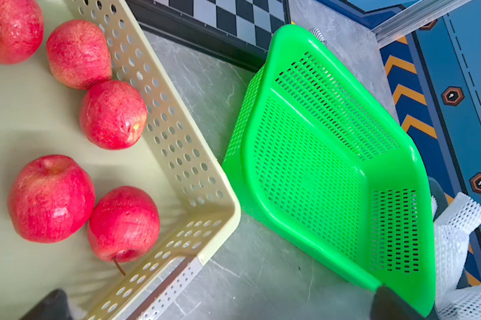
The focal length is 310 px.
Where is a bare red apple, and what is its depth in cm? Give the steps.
Position in the image: (114, 108)
Endpoints: (106, 148), (121, 81)
Size in pixels = √((121 - 106)² + (148 - 81)²) = 69 px
Physical size ≈ 5.9 cm
Distance from the camera = focal length × physical size / size in pixels = 310 × 5.9 / 69 = 26.5 cm
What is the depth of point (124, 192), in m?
0.270
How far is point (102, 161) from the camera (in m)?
0.311
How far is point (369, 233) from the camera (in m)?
0.534
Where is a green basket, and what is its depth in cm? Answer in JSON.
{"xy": [323, 166], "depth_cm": 52.4}
